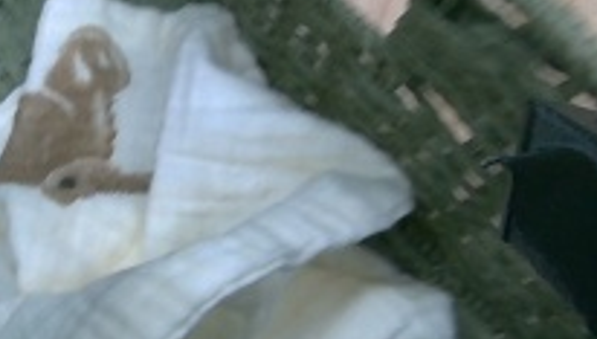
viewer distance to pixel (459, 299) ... 21.4 centimetres
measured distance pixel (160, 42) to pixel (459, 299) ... 13.1 centimetres
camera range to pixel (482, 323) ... 21.2 centimetres
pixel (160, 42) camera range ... 21.5 centimetres
